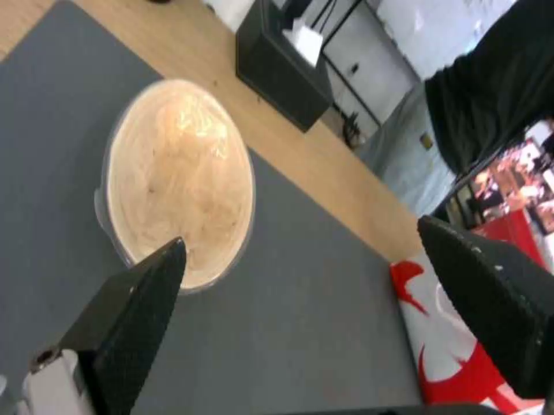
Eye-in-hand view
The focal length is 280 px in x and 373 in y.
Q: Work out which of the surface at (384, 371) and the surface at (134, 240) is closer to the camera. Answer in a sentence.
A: The surface at (134, 240) is the nearer one.
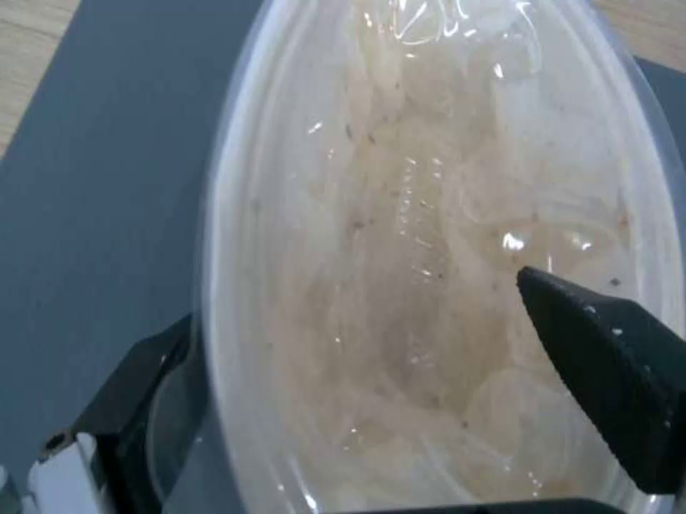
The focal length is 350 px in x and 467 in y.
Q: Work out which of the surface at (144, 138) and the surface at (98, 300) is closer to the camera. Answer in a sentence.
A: The surface at (98, 300) is the nearer one.
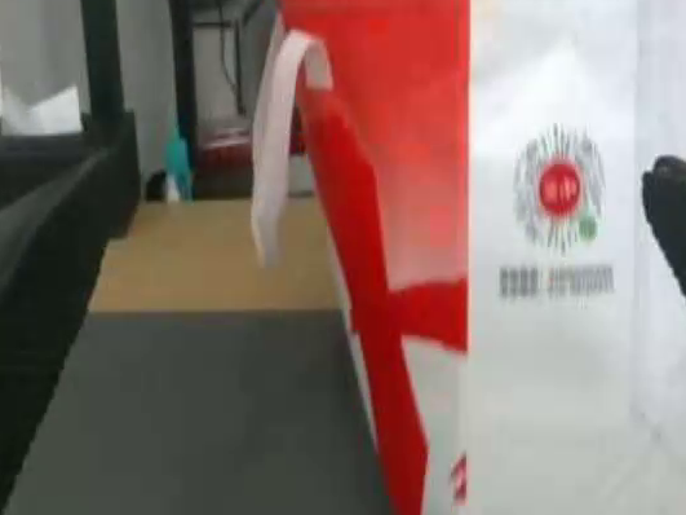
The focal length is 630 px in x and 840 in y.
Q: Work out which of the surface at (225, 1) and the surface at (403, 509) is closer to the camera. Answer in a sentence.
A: The surface at (403, 509) is the nearer one.
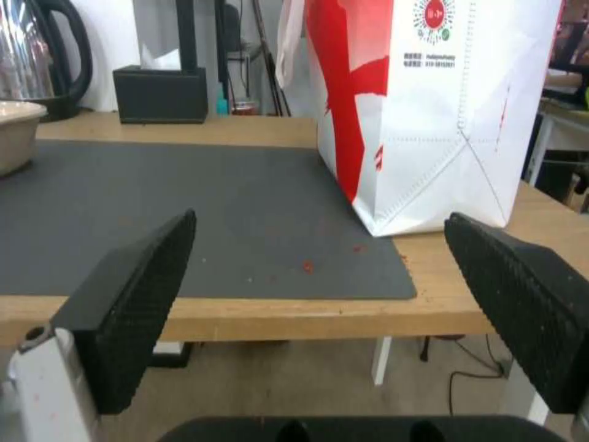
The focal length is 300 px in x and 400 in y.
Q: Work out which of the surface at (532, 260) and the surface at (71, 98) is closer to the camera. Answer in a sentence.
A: The surface at (532, 260) is the nearer one.
